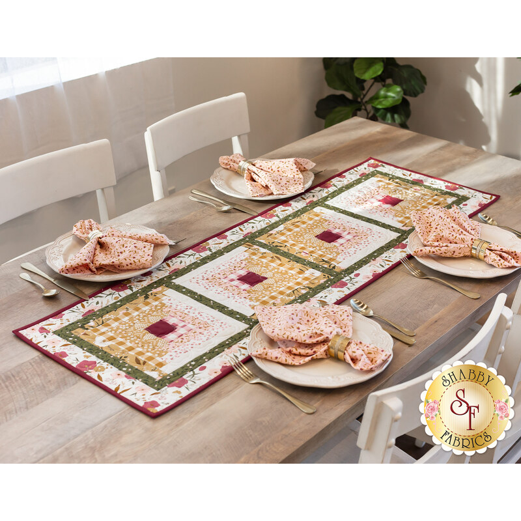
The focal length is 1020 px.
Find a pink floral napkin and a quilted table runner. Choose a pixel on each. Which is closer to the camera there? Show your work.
Pink floral napkin: pixel (312, 335), depth ~ 194.9 cm
Quilted table runner: pixel (235, 279), depth ~ 218.3 cm
Compare the depths: 194.9 < 218.3
Closer to the camera: pink floral napkin
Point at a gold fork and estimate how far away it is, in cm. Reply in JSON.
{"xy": [257, 380], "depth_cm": 189.7}
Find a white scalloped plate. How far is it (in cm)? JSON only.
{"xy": [325, 365], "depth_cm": 193.2}
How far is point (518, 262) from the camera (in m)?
2.218
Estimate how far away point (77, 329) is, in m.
2.029
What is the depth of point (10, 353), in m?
1.962
